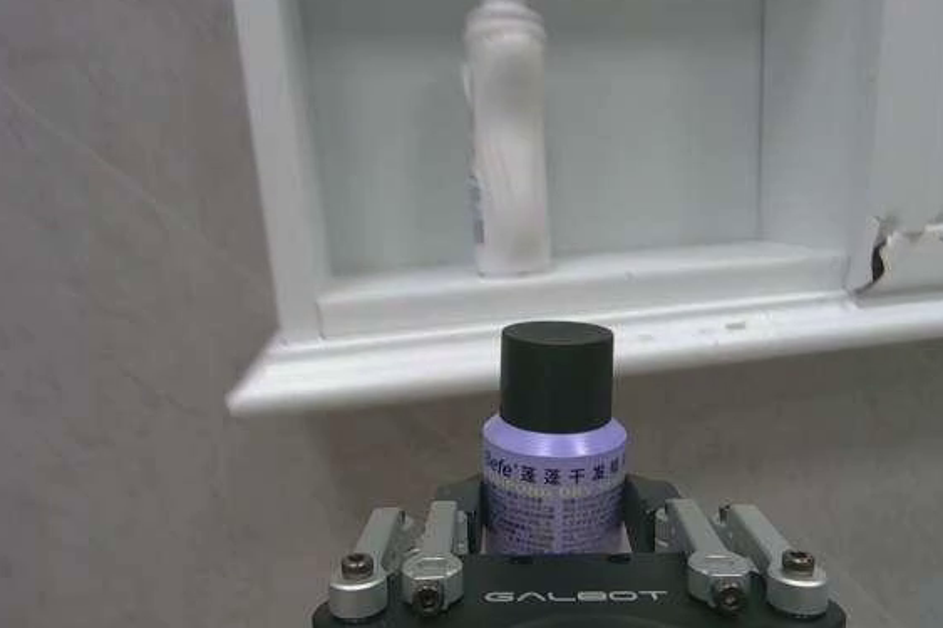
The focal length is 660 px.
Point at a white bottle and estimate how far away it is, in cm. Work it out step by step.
Location: (506, 119)
Edge pixels: (470, 111), (542, 110)
Size in the image = sqrt((542 - 470)^2 + (111 - 110)^2) = 72 px
Actual size ≈ 3.3 cm
Depth = focal length * actual size / size in the image = 660 * 3.3 / 72 = 30.2 cm
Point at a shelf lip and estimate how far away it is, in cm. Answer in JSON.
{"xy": [650, 332], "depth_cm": 29.8}
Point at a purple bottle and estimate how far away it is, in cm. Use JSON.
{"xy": [556, 473], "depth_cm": 17.7}
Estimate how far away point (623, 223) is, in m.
0.399
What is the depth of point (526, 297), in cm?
30.3
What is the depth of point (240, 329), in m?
0.376
